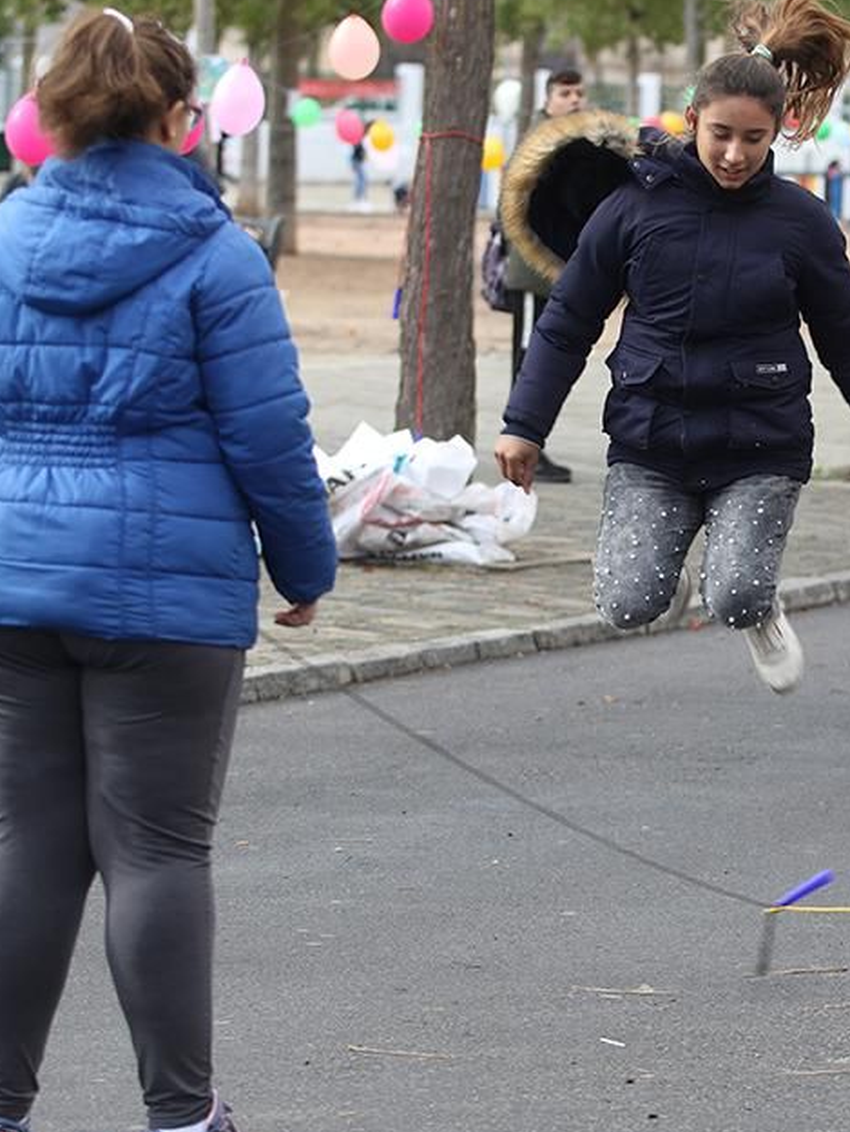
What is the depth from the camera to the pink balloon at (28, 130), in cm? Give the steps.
Edges: (13, 103), (37, 167)
Real span across the line of sight ≈ 32.6 cm
Apparent span = sqrt((37 - 13)^2 + (167 - 103)^2) = 68 px
Focal length ≈ 3100 px
Distance from the camera = focal length * real span / apparent span = 3100 * 32.6 / 68 = 1486.2 cm
